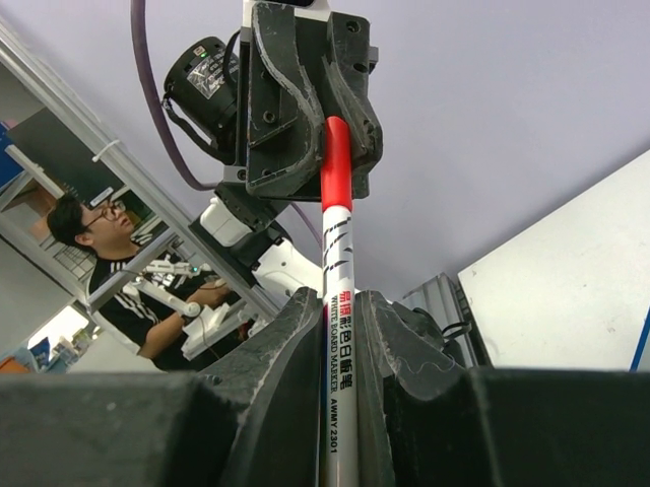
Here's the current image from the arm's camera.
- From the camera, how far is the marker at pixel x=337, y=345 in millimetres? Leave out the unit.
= 120
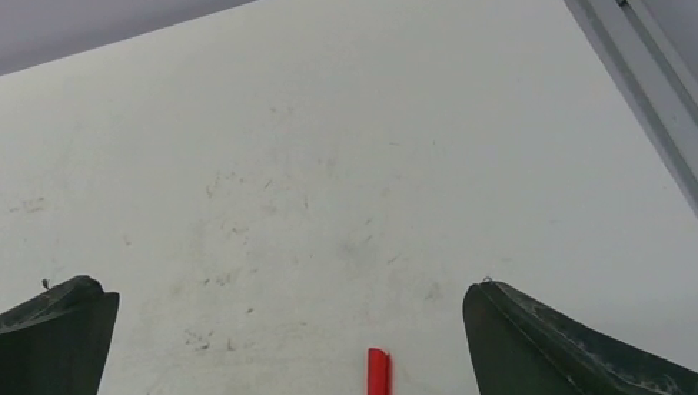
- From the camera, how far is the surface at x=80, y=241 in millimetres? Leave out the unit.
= 508
